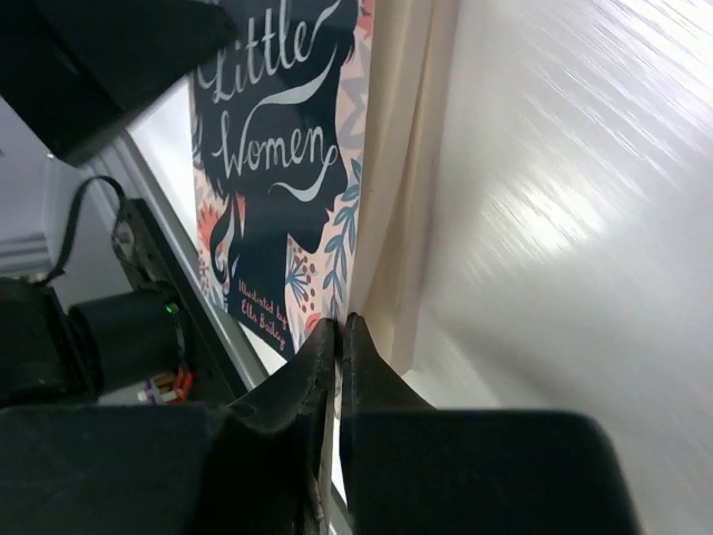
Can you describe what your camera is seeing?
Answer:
Black gripper fingers are at a copy of Little Women with a dark, floral-patterned cover, beside a pale, shiny surface, with black equipment and a cable at the left.
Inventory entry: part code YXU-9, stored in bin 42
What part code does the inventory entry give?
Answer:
YXU-9
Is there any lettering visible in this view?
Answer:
Yes, there is
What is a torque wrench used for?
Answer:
It is used to tighten a bolt or nut to a specific torque.
How far is the surface at (298, 69) from me, looking through this camera?
Answer:
13.6 centimeters
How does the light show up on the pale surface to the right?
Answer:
As a soft, bright glare
Could you estimate how far the book at (279, 145) is from the camera?
Answer:
15.2 centimeters
